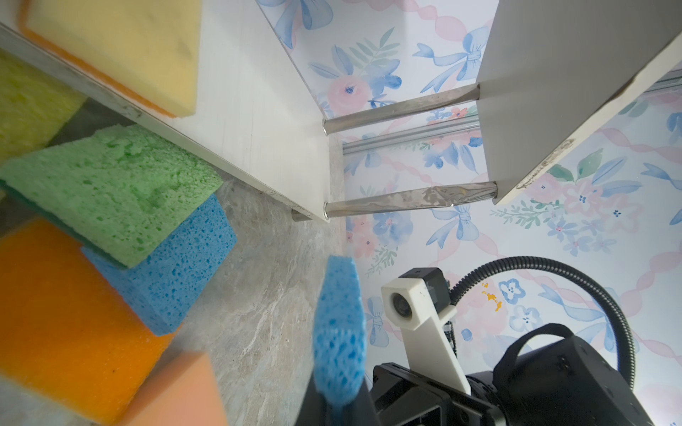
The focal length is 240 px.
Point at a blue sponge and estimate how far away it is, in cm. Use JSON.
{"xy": [162, 286], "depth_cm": 17.3}
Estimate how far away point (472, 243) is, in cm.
72.2
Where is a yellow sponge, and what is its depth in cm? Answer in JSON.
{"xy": [131, 42], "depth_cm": 12.2}
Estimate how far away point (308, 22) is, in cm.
47.4
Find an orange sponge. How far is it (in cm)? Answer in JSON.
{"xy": [81, 351], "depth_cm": 14.1}
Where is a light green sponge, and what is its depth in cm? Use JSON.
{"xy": [117, 185], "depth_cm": 14.7}
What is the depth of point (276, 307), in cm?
36.8
